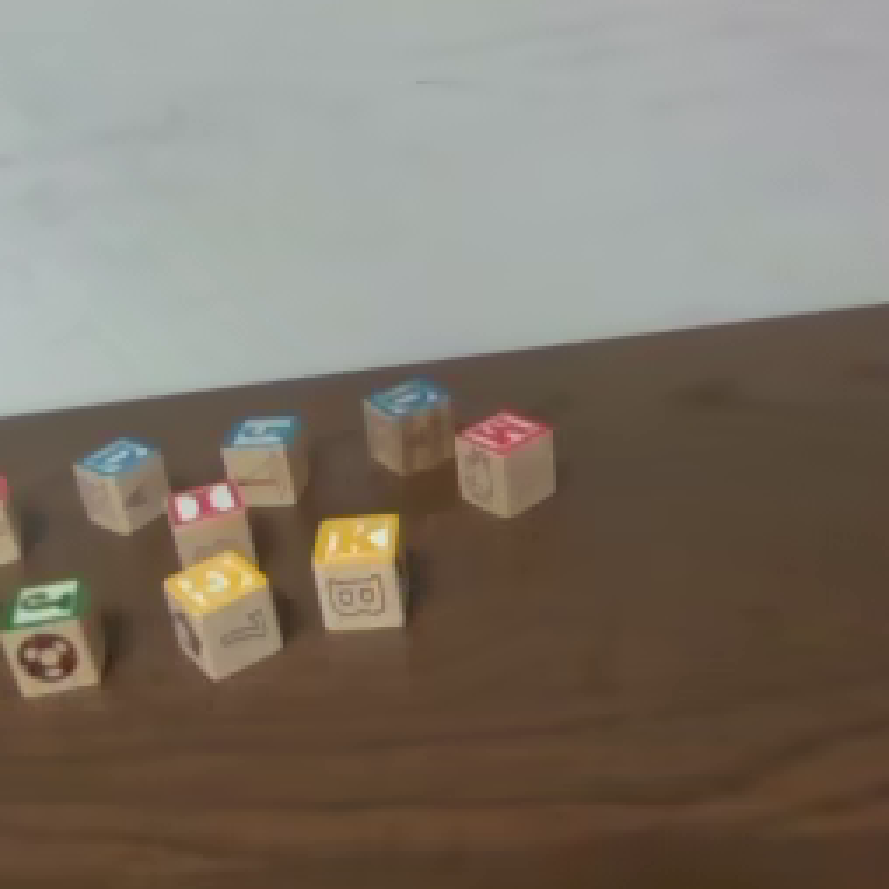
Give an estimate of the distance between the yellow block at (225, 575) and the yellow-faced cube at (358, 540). 5.0 cm
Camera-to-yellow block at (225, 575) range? 41.1 cm
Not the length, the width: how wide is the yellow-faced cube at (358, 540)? 3.1 cm
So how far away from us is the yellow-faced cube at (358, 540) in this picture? 41.4 cm
